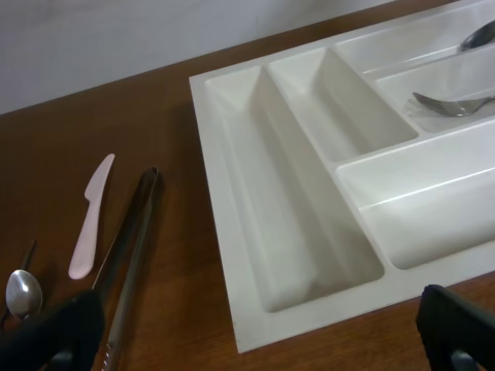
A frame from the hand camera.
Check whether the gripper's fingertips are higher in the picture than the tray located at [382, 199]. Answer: No.
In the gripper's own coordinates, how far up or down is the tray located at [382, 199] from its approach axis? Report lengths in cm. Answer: 6.0 cm down.
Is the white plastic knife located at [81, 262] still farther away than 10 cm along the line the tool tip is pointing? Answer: Yes.
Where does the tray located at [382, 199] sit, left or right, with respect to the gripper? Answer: Right.
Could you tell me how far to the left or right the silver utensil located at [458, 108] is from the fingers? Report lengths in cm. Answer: 20.5 cm to the right.
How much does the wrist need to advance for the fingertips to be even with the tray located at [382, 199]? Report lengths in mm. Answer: ~175 mm.
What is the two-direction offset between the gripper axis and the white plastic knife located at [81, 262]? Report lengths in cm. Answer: 15.9 cm to the left; 11.6 cm down.
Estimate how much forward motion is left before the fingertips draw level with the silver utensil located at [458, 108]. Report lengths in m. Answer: ~0.280 m.
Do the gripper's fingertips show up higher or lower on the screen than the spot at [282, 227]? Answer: Lower.
